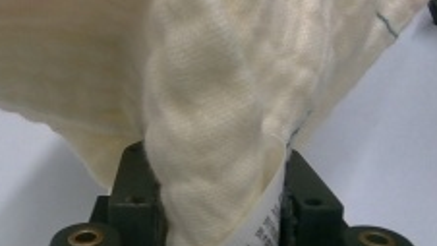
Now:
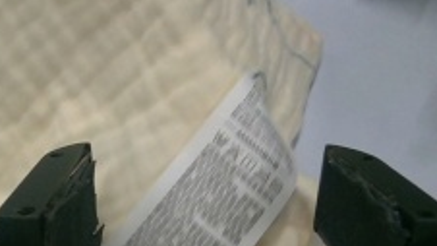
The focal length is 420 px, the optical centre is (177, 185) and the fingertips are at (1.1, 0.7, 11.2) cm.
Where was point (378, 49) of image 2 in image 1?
[431, 90]
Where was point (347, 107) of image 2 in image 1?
[397, 152]
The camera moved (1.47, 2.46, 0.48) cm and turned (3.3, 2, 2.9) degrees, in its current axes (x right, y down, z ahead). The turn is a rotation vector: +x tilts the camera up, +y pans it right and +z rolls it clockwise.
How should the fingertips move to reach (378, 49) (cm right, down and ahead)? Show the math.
Same point in image 1: (431, 90)
Lens distortion: small
Corrected for the turn = (431, 90) rotated by (-3.3, -2, -2.9) degrees = (404, 105)
Shift in y = 105 - 49 = 56 px
Pixels from centre = 105 - 185 = -80 px
Depth = (focal length * move down - pixels from centre * move ahead) / shift = (420 * 2.46 - (-80) * 0.48) / 56 = (1033.2 - (-38.4)) / 56 = 1071.6 / 56 = 19.1 cm
Right of the camera = (x - centre x) * depth / focal length = (378 - 177) * 19.1 / 420 = 9.1 cm
Down from the camera = (y - centre y) * depth / focal length = (49 - 185) * 19.1 / 420 = -6.2 cm
Offset = (right, down, depth) - fingertips = (9.1, -6.2, 19.1) - (1.1, 0.7, 11.2) = (8.0, -6.9, 7.9) cm
Between the fingers? no
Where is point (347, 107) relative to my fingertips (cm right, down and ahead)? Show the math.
Same point in image 1: (397, 152)
Lens distortion: small
Corrected for the turn = (397, 152) rotated by (-3.3, -2, -2.9) degrees = (377, 166)
Shift in y = 166 - 107 = 59 px
Pixels from centre = 166 - 185 = -19 px
Depth = (focal length * move down - pixels from centre * move ahead) / shift = (420 * 2.46 - (-19) * 0.48) / 59 = (1033.2 - (-9.12)) / 59 = 1042.32 / 59 = 17.7 cm
Right of the camera = (x - centre x) * depth / focal length = (347 - 177) * 17.7 / 420 = 7.2 cm
Down from the camera = (y - centre y) * depth / focal length = (107 - 185) * 17.7 / 420 = -3.3 cm
Offset = (right, down, depth) - fingertips = (7.2, -3.3, 17.7) - (1.1, 0.7, 11.2) = (6.1, -4.0, 6.5) cm
Between the fingers? no
